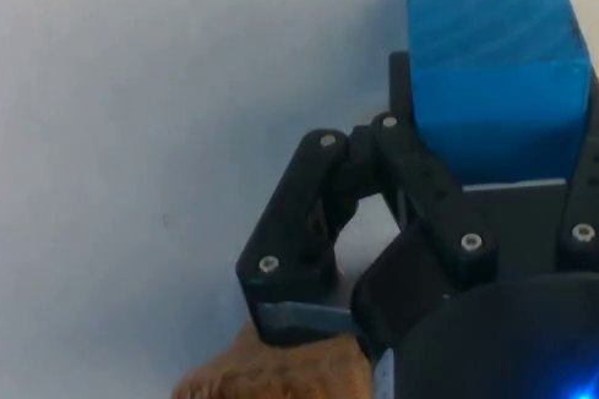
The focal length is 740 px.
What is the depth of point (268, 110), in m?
0.292
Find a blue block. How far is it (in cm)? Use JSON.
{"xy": [501, 71], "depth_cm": 17.8}
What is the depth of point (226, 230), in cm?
33.4
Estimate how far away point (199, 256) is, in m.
0.344
